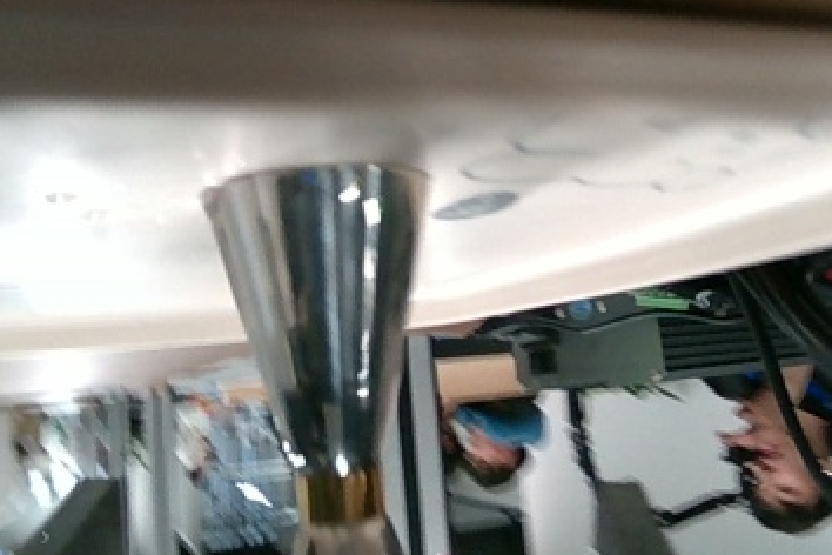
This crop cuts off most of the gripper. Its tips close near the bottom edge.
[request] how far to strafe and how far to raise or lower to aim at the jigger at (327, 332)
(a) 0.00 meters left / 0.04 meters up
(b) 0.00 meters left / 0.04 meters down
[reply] a
